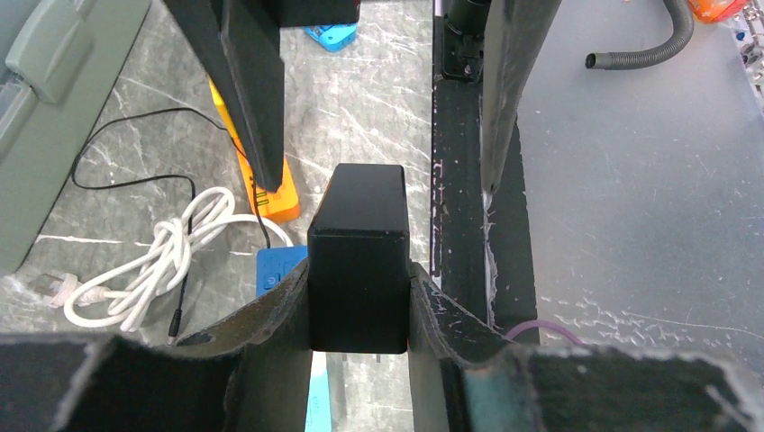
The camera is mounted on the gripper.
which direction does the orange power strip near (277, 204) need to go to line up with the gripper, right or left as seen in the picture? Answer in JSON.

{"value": "right"}

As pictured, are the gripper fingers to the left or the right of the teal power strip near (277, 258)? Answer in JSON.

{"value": "right"}

